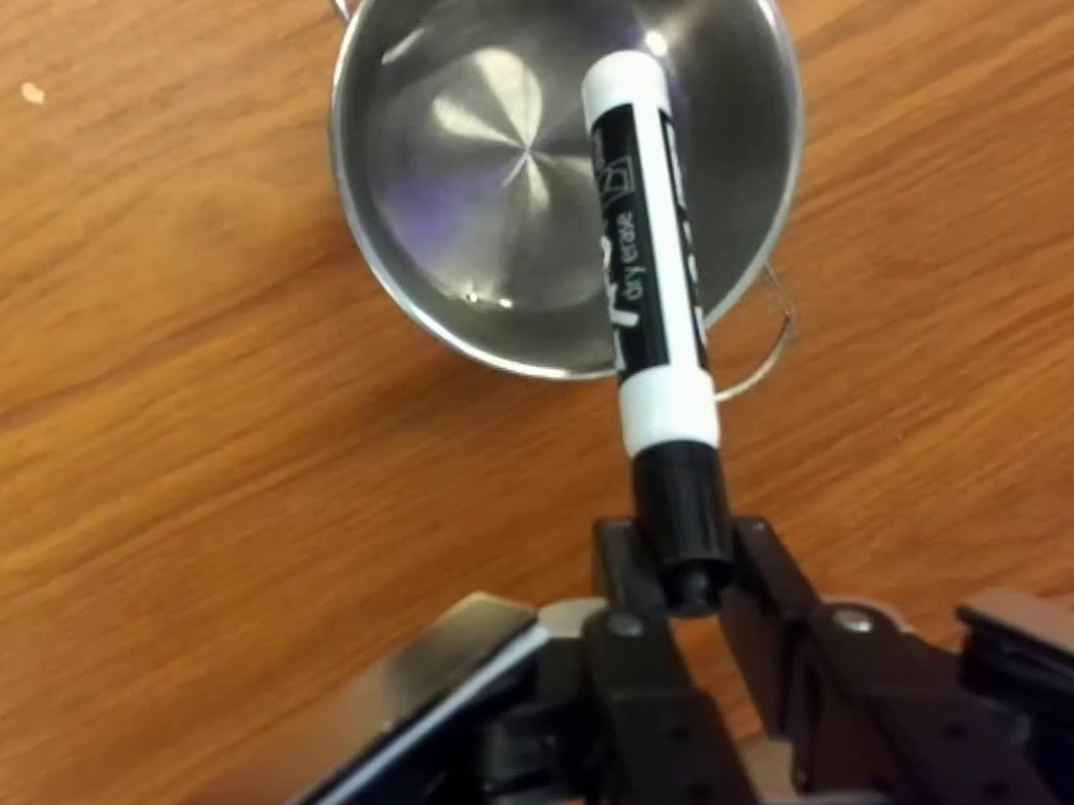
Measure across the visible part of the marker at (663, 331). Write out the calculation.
True size ~ 1.5 cm
Opposite edges: (614, 338), (703, 327)
Size in pixels = sqrt((703 - 614)**2 + (338 - 327)**2) = 90 px
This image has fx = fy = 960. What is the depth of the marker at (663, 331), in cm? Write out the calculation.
Depth = focal length * true size / size in pixels = 960 * 1.5 / 90 = 16.0 cm
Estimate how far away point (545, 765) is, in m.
0.119
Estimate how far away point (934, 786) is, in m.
0.090
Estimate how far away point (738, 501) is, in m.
0.288
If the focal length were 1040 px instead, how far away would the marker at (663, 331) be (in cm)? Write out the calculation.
Depth = focal length * true size / size in pixels = 1040 * 1.5 / 90 = 17.3 cm
